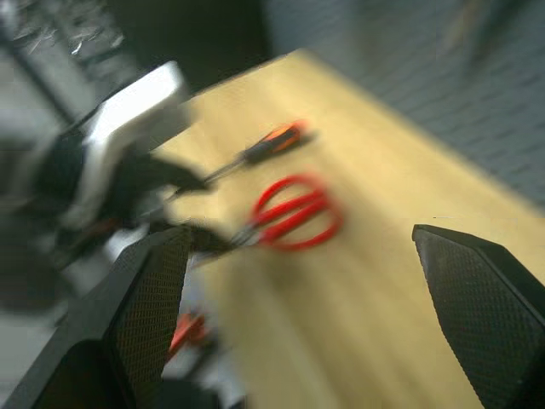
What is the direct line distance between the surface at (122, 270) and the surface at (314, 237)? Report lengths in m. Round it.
In the real scene, the surface at (122, 270) and the surface at (314, 237) are separated by 0.28 meters, point to point.
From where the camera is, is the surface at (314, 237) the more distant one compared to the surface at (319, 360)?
yes
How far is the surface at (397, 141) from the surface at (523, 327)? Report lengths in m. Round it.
A straight line from the surface at (397, 141) to the surface at (523, 327) would be 0.39 meters long.
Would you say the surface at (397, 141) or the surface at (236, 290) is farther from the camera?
Between the surface at (397, 141) and the surface at (236, 290), the greater distance from the camera belongs to the surface at (397, 141).
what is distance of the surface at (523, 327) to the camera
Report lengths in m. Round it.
The photo places the surface at (523, 327) at a depth of 0.06 meters.
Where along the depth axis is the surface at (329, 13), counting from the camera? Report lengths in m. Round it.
Seen from the camera, the surface at (329, 13) lies at a depth of 0.46 meters.
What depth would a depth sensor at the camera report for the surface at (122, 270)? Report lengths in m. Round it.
The surface at (122, 270) appears at a camera distance of 0.07 meters.
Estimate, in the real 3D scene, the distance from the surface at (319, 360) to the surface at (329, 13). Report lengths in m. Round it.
Measured point to point, the surface at (319, 360) and the surface at (329, 13) are 0.44 meters apart.
